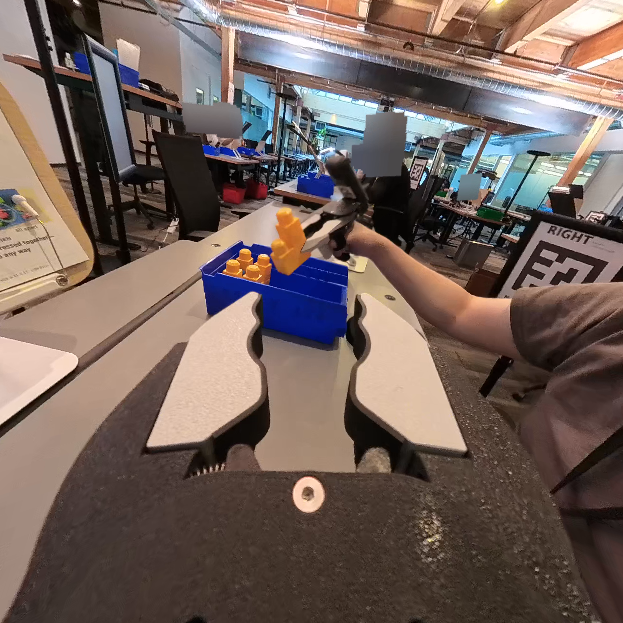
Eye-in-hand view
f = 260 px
How far is the spot at [242, 305] from where the picture was taken in m?
approximately 0.11 m
What is the depth value of the spot at [397, 48] in m?
approximately 4.42 m
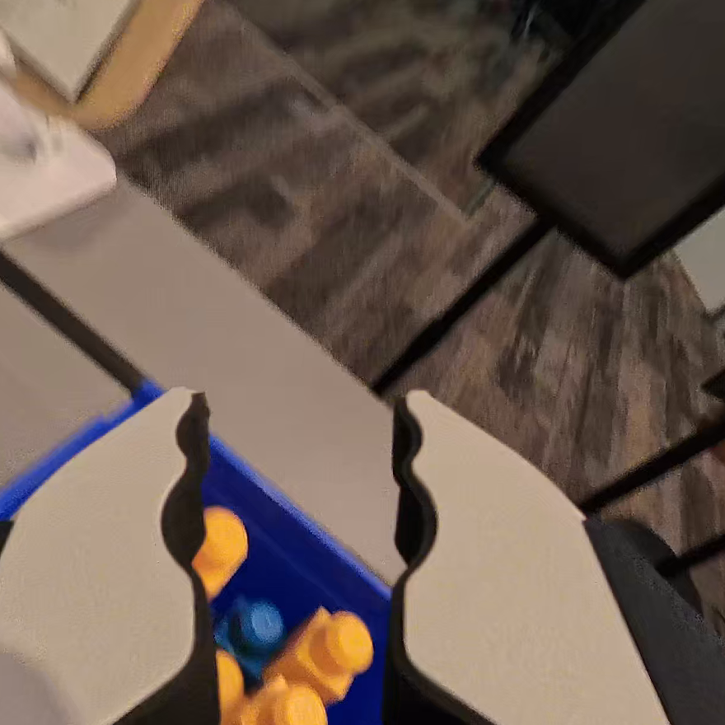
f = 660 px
How far is the spot at [110, 516] from where the picture was taken in m?
approximately 0.09 m
What is the depth value of the spot at [512, 583] in m?
approximately 0.08 m
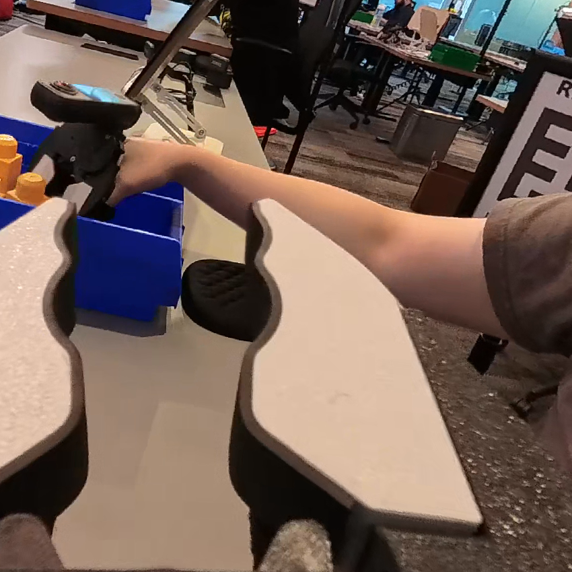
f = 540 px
How far is the spot at [570, 51] from where the picture was taken in m?
approximately 3.05 m
What is the depth value of the spot at [433, 41] in m?
approximately 4.66 m
